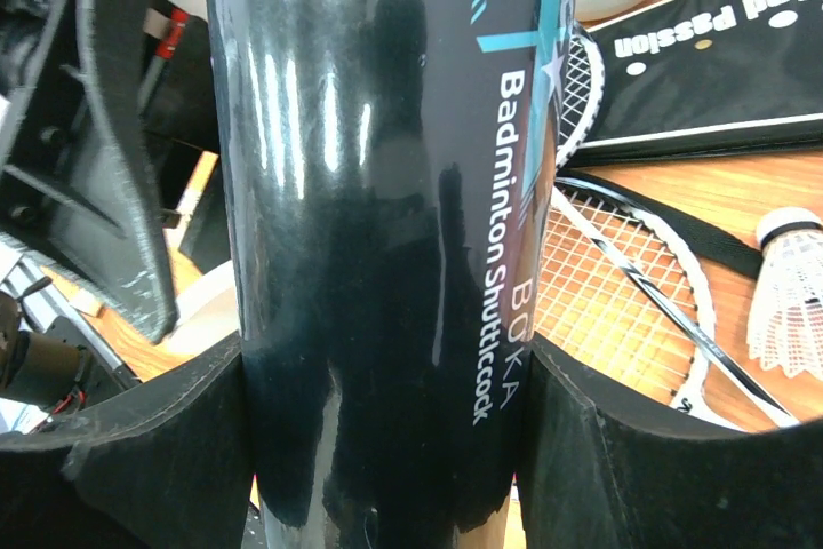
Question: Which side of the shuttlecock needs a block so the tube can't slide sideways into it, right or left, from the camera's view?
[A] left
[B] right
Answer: A

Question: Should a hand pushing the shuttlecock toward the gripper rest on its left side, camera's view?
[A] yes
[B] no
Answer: B

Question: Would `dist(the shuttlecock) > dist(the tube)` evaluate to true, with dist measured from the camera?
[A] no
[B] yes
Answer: B

